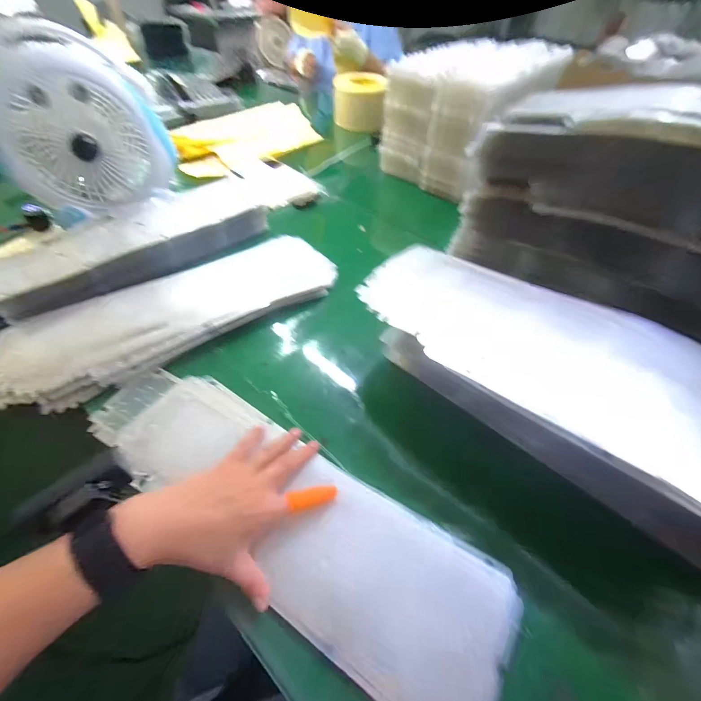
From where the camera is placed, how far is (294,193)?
751 mm

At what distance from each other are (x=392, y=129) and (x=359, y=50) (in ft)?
2.169

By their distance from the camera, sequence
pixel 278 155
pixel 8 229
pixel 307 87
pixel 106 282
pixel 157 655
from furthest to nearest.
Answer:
pixel 307 87 → pixel 278 155 → pixel 8 229 → pixel 106 282 → pixel 157 655

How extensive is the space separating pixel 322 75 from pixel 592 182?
4.690ft

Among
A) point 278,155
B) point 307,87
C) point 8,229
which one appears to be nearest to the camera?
point 8,229

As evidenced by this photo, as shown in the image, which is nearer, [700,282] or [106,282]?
[700,282]

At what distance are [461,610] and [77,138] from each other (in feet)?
2.666

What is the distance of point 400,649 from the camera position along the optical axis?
0.265m

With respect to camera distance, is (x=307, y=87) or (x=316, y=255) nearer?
(x=316, y=255)

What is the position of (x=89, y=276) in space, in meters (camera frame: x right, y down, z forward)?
(-0.392, -0.111, 0.481)

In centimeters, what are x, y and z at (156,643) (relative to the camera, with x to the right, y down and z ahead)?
(-22.5, 34.0, 37.1)

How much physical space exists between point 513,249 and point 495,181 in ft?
0.309

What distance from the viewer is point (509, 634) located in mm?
273

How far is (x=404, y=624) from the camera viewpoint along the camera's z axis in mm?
274

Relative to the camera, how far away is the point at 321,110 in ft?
4.709

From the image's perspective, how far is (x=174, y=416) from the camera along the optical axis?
378mm

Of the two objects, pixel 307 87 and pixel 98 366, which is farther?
pixel 307 87

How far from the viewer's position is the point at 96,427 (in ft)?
1.237

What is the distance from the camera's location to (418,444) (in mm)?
509

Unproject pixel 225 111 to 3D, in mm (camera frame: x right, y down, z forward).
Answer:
(-415, -789, 1060)

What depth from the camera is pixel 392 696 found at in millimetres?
247

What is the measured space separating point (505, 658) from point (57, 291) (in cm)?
67.1

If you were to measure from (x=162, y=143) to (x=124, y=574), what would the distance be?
27.86 inches
